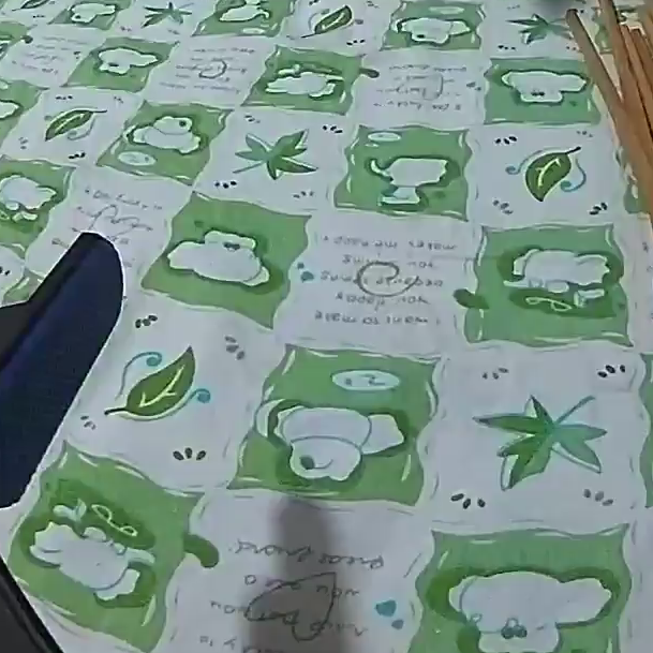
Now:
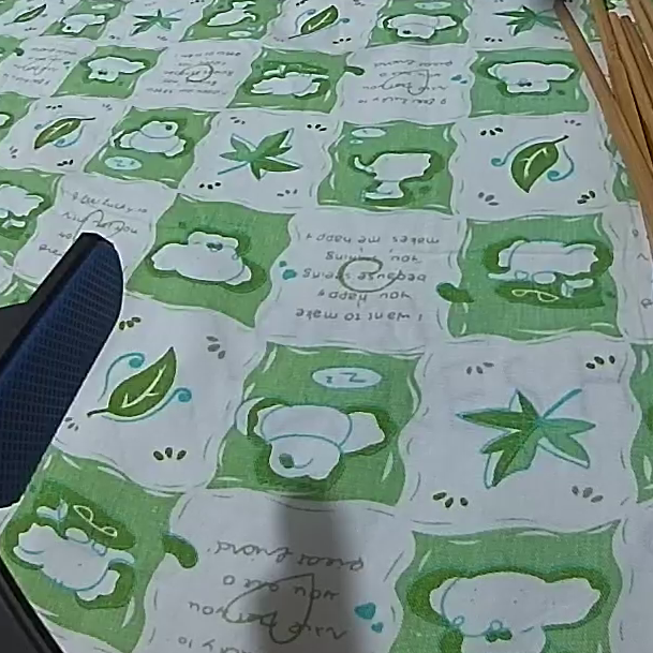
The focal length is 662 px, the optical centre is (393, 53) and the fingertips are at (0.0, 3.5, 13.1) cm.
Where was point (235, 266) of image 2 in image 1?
[252, 266]
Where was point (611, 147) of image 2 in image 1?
[622, 160]
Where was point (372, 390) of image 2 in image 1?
[391, 393]
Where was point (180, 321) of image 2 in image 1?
[198, 320]
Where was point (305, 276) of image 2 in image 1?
[323, 278]
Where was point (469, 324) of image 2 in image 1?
[485, 330]
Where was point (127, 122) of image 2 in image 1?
[139, 117]
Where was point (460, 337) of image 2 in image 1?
[476, 342]
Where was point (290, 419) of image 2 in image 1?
[310, 421]
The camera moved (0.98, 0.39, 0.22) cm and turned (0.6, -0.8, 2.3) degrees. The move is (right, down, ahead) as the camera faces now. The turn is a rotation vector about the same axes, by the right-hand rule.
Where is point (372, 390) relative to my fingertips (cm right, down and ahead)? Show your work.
Match in image 1: (391, 393)
Lens distortion: large, but it mostly cancels out here
With the camera's turn undone = (391, 393) rotated by (-0.6, 0.8, -2.3) degrees = (414, 401)
Parallax in x = 414 - 372 = 42 px
Pixels from centre = 414 - 393 = 21 px
Depth = (focal length · move right - pixels from centre · move ahead) / parallax = (662 · 0.98 - 21 · 0.22) / 42 = (648.76 - 4.62) / 42 = 644.14 / 42 = 15.3 cm
Right of the camera ≈ -0.5 cm
Down from the camera ≈ 8.6 cm
Offset = (right, down, depth) - fingertips = (-0.5, 8.6, 15.3) - (0.0, 3.5, 13.1) = (-0.5, 5.1, 2.2) cm
Would the fingertips close on that exact spot? no
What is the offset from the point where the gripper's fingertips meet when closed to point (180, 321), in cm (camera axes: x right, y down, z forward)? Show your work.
Match in image 1: (198, 320)
Lens distortion: too large to triangulate
Depth ≈ 16.4 cm
Right of the camera ≈ -5.8 cm
Down from the camera ≈ 7.3 cm
Offset = (right, down, depth) - fingertips = (-5.8, 7.3, 16.4) - (0.0, 3.5, 13.1) = (-5.8, 3.8, 3.3) cm
Would the fingertips close on that exact spot? no
